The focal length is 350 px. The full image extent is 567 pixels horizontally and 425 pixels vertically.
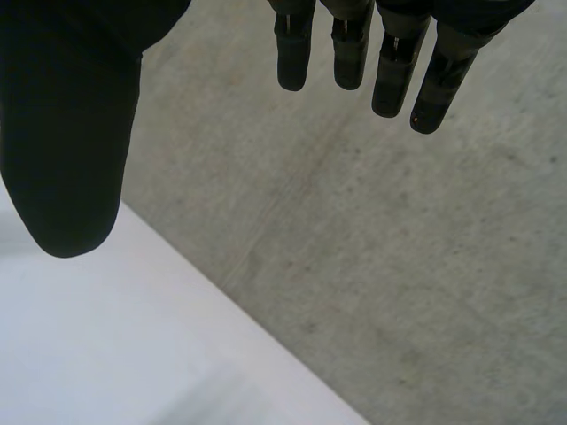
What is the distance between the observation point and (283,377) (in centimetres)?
65.0

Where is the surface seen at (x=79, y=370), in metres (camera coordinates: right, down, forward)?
(-0.246, 0.197, 0.423)

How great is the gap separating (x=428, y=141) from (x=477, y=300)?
0.309 m

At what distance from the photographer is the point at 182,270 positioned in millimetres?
775

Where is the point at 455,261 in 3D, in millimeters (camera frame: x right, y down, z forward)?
(326, 97, 645)

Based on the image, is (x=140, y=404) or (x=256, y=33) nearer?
(x=140, y=404)

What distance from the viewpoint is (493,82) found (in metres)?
0.630

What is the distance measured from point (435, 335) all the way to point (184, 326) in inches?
18.25

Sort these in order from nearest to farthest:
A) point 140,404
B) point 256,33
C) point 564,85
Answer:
point 140,404
point 564,85
point 256,33

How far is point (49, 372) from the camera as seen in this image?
39.9cm

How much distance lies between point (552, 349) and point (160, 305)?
27.00 inches

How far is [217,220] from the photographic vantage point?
80.8cm

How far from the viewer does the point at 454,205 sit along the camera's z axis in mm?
648

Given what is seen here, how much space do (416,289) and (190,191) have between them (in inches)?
21.35

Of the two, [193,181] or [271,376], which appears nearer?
[271,376]

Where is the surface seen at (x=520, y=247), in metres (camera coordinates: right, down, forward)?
(0.425, 0.067, 0.612)

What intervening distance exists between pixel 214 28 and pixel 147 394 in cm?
76.8

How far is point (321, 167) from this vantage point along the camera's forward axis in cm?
73.2

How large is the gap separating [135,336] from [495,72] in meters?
0.762

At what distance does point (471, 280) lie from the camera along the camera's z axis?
0.636 metres

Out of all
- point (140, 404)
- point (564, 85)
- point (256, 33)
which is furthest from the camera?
point (256, 33)

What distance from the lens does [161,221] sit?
0.858 meters

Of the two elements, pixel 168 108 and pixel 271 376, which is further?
pixel 168 108
